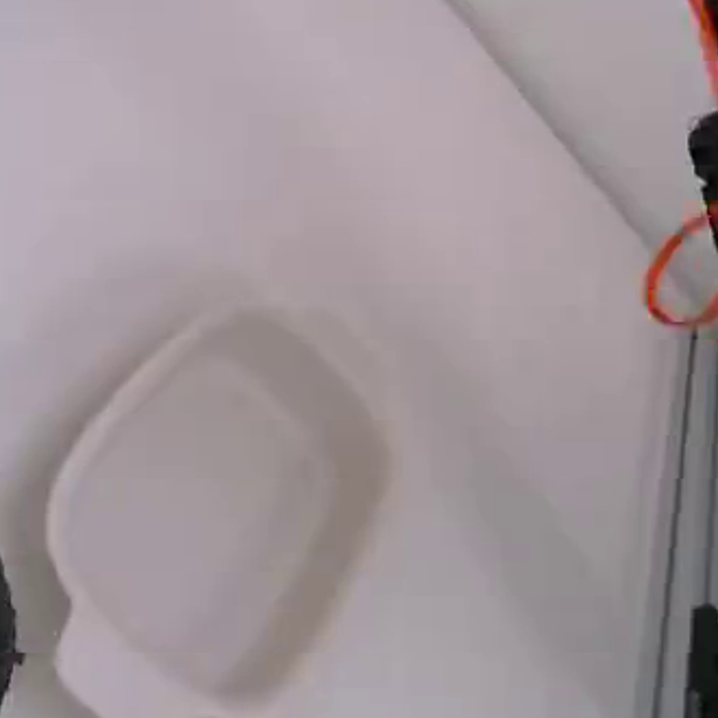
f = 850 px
[INFO] the white dish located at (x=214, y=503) L-R distance from jaws: left by 4.1 in
